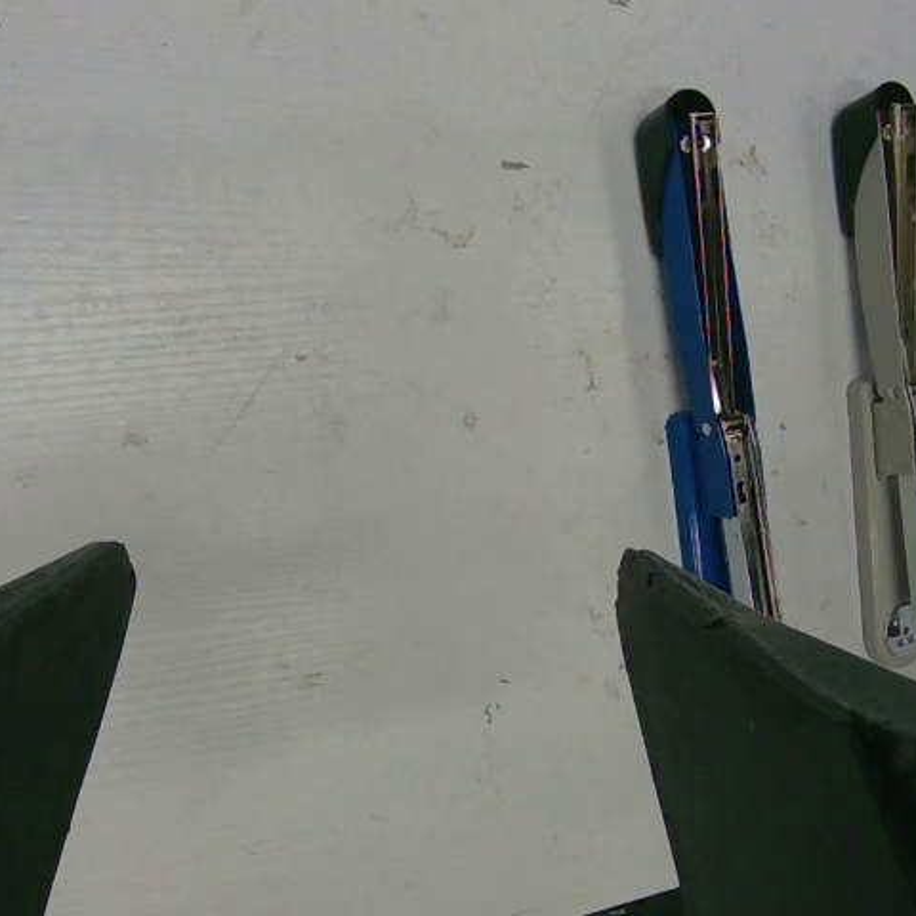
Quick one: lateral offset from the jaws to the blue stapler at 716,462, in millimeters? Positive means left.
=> -145
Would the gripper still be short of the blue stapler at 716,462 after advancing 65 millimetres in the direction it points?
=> Yep
